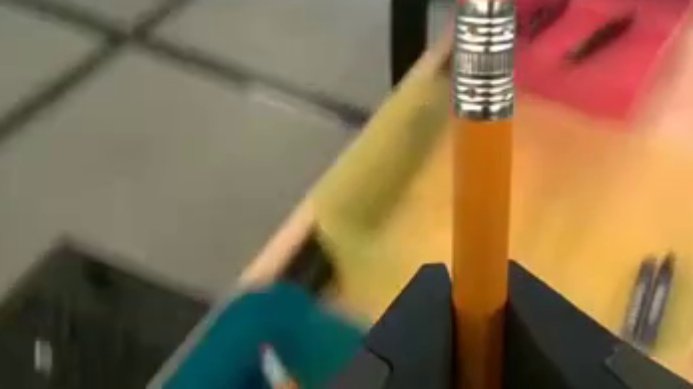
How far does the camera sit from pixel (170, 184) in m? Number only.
1.56

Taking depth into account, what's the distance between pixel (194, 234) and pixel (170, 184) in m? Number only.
0.17

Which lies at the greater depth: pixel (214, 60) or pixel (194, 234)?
pixel (214, 60)

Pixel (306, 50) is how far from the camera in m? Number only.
1.86

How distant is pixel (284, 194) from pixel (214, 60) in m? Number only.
0.57

